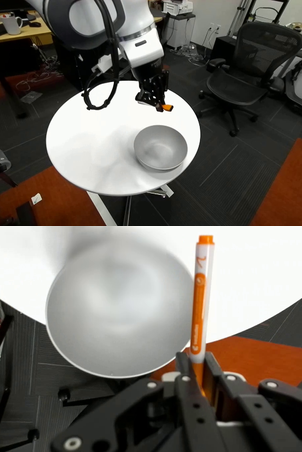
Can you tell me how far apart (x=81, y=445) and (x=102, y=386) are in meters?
1.558

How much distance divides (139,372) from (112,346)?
0.053 meters

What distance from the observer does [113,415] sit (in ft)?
0.318

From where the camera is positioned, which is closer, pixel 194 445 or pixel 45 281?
pixel 194 445

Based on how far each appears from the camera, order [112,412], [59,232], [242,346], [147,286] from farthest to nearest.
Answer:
1. [242,346]
2. [147,286]
3. [59,232]
4. [112,412]

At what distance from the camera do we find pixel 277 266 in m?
0.342

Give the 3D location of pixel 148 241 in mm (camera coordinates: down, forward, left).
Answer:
(-108, 273, 3)

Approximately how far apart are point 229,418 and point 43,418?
179.0cm

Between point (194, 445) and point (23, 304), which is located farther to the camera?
point (23, 304)

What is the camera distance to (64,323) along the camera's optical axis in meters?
0.280

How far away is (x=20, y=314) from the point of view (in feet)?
3.840

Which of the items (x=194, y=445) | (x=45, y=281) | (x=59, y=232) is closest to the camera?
(x=194, y=445)

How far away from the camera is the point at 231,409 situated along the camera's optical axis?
0.109 meters

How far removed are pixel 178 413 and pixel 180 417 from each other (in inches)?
0.41

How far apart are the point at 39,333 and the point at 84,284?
1.081 meters

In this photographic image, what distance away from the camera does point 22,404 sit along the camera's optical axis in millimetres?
1524

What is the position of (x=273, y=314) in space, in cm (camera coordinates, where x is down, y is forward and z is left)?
(-3.9, 39.3, -19.6)

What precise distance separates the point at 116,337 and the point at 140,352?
0.040 m

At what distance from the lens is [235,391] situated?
0.113 meters

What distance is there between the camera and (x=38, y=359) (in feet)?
4.423

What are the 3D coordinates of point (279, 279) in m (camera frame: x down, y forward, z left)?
(-0.086, 0.356, -0.186)

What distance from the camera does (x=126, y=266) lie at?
0.967 feet

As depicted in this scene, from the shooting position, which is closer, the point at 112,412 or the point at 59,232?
the point at 112,412
